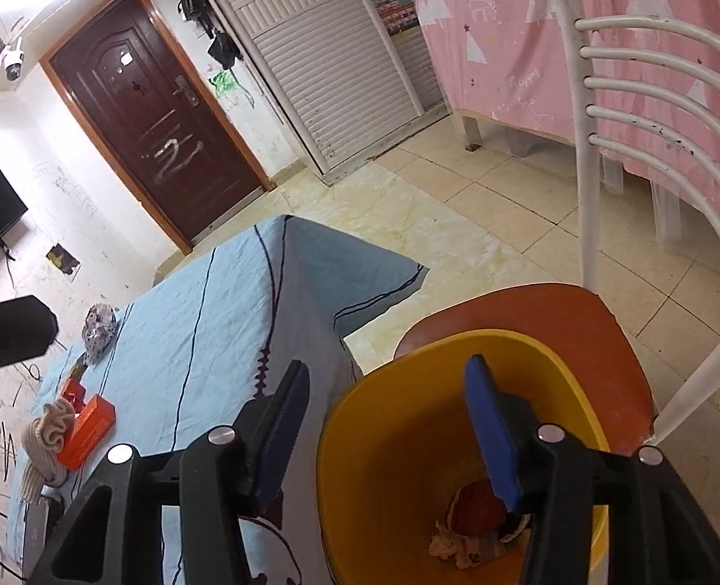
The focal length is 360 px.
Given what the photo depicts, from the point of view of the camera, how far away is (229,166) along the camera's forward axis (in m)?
2.400

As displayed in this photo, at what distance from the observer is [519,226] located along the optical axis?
3.979ft

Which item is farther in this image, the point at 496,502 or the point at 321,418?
the point at 496,502

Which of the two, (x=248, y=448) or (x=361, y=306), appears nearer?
(x=248, y=448)

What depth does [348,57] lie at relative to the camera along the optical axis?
1718 millimetres

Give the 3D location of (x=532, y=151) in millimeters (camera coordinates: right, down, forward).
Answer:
(784, -648, 1405)

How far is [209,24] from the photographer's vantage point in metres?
1.426

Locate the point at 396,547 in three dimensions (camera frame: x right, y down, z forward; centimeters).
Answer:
(3.2, 26.2, 29.6)

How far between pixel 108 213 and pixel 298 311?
2.691m

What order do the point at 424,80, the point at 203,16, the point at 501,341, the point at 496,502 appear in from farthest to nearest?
the point at 424,80, the point at 203,16, the point at 496,502, the point at 501,341

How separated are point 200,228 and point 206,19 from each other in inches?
62.23

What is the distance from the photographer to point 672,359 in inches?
25.45

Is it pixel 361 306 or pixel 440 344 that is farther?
pixel 361 306

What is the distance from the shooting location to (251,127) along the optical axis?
228.2 cm

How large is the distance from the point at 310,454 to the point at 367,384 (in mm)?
88

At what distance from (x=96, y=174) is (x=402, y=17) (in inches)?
92.06

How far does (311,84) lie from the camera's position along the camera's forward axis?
174.2 centimetres

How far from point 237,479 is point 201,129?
8.731ft

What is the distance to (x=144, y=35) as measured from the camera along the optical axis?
161.9 centimetres

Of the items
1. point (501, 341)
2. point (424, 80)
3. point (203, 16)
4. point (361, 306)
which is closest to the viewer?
point (501, 341)

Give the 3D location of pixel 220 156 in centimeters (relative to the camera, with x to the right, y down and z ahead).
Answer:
(-103.3, -98.2, 233.5)

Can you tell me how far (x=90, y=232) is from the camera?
1.852 meters

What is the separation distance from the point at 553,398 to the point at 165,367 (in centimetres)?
32.4
